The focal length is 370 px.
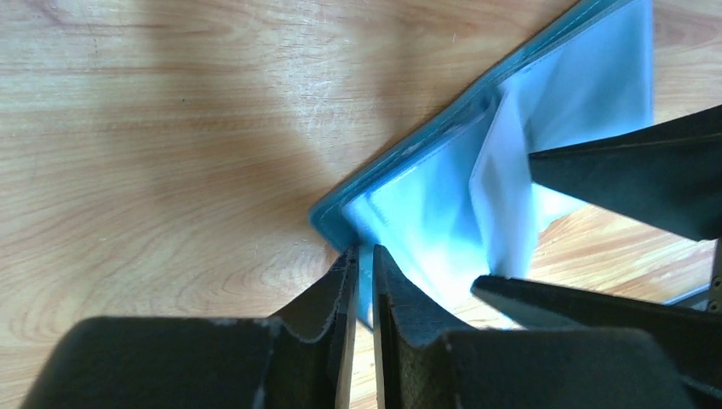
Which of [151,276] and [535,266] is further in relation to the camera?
[535,266]

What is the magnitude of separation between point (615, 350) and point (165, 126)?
10.7cm

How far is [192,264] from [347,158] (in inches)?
2.55

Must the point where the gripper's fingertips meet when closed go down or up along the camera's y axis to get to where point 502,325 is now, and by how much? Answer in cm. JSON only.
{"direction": "down", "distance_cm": 6.3}

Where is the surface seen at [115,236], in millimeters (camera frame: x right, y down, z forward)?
(-75, 8, 109)

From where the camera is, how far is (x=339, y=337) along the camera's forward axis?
6.7 centimetres

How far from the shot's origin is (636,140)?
126 millimetres

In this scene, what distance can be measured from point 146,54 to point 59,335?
9.6 cm

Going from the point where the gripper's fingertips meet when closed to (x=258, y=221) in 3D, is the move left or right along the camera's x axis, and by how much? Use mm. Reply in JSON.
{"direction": "left", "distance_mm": 37}

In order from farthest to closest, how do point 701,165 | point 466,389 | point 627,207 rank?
1. point 627,207
2. point 701,165
3. point 466,389

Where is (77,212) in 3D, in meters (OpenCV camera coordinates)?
(-0.081, 0.001, 0.101)

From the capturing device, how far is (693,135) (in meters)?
0.114

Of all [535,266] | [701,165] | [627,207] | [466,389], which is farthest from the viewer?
[535,266]

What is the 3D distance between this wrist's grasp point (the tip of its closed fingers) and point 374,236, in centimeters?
0.7

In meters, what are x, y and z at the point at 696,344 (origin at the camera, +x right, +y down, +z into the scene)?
(0.076, 0.031, 0.084)

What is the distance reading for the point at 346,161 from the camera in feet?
0.425

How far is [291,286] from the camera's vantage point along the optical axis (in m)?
0.151

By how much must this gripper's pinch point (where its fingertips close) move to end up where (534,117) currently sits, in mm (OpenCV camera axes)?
(71, -55, 3)

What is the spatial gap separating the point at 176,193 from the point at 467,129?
10.5cm

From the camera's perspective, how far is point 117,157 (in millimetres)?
98

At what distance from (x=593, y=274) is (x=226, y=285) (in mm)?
268

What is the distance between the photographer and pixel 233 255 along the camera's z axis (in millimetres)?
131

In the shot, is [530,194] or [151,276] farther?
[530,194]

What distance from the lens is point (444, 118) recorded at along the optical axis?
0.449 ft

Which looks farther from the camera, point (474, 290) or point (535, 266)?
point (535, 266)

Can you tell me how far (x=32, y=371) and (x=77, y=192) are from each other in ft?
0.234

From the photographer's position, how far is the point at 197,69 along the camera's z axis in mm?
95
